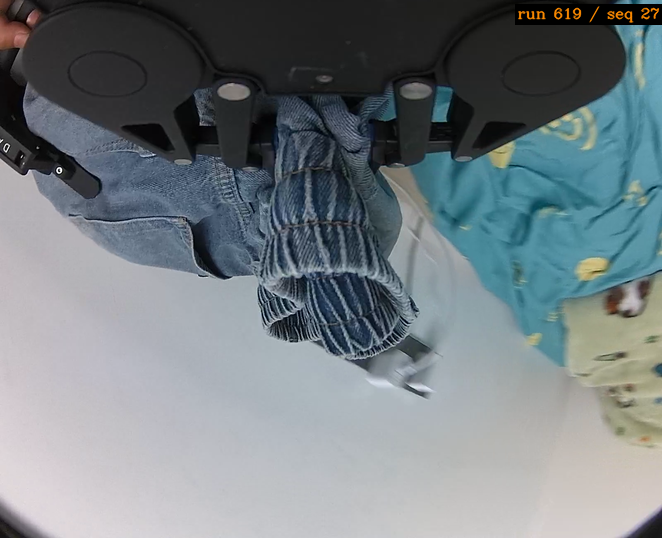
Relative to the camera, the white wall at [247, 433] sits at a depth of 32.5cm.
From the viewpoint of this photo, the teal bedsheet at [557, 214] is 30.1cm away.
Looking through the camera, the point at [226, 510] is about 27.7cm away.
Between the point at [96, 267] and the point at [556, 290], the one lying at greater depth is the point at [556, 290].
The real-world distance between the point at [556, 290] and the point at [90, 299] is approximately 66.1cm.
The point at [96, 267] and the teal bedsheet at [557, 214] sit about 56.7cm from each other.
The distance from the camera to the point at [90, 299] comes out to 28.2cm.
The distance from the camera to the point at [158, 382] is 29.6cm.
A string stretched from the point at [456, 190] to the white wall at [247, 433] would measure 38.4cm.
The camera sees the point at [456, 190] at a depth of 32.6cm.
